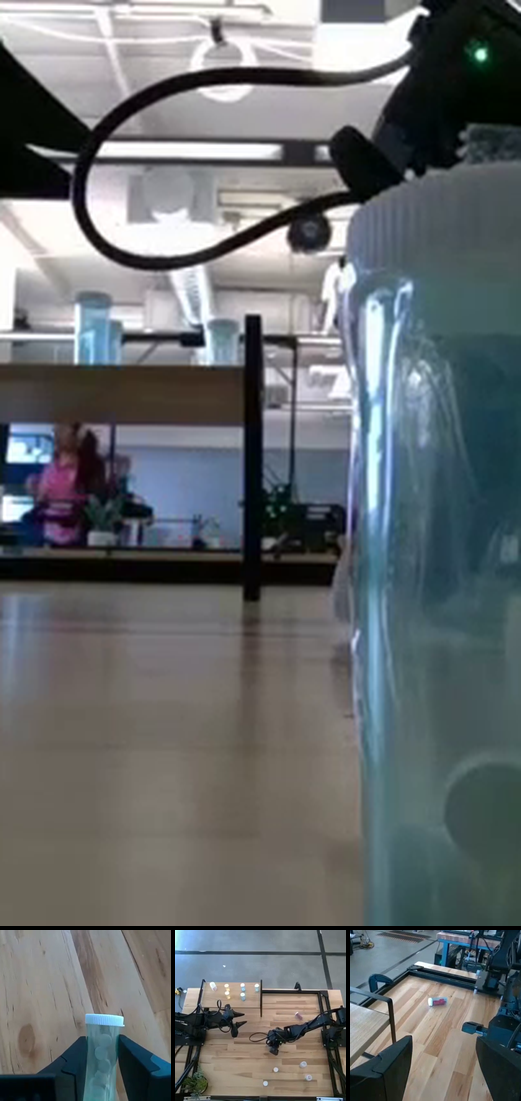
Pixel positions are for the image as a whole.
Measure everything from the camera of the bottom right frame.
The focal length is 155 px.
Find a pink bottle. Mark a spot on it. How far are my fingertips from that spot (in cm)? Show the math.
Where the fingertips would meet: pixel (447, 1043), depth ≈ 11.0 cm
Pink bottle: pixel (437, 1001), depth ≈ 52.9 cm
Ahead = object depth − fingertip depth = 52.9 − 11.0 = 41.9 cm
Right of the fingertips ≈ 0.4 cm
Down from the fingertips ≈ -7.1 cm
Total distance = √(ahead² + right² + down²) = √(41.9² + 0.4² + (-7.1)²) = 42.5 cm
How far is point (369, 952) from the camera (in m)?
3.29
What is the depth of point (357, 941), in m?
3.60
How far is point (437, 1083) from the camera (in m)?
0.32
